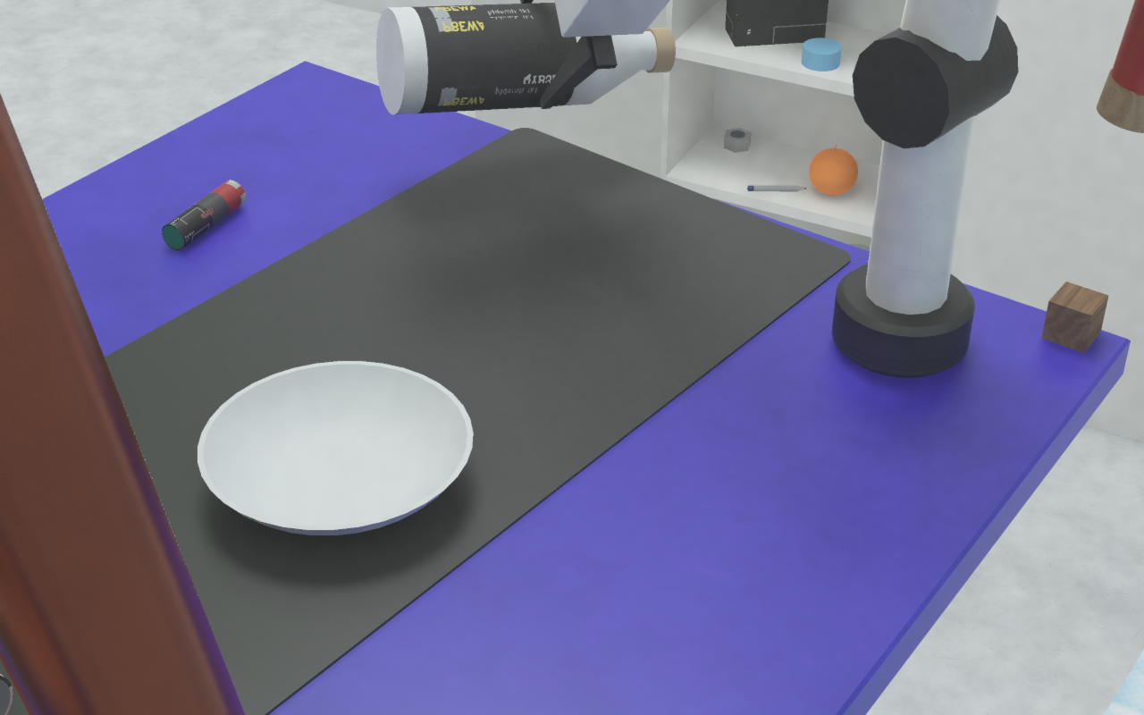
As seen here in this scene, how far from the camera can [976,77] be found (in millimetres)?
893

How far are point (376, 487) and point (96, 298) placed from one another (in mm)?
266

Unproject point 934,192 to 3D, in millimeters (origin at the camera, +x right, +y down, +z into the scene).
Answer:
(196, -89, 935)

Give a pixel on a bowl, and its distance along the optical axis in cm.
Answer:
(335, 447), 92.6 cm

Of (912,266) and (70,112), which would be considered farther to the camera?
(70,112)

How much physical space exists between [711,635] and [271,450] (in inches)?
10.30

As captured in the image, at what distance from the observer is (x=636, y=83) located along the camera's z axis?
2.46 m

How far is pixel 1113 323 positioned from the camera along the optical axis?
2.37m

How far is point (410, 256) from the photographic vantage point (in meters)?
1.09

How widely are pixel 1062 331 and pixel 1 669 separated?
61.1cm

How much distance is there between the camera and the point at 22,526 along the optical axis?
0.40 metres

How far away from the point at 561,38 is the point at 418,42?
0.10 m

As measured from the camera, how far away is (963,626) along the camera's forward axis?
2147 millimetres

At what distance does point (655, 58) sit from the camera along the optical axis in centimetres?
116.1

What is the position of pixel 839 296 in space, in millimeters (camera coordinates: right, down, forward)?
(155, -35, 999)

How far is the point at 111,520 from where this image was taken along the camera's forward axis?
0.41 metres

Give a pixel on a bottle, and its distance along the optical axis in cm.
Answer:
(495, 57), 109.7 cm

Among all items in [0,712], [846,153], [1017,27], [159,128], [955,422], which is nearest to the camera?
[0,712]

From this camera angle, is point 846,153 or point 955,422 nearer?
point 955,422
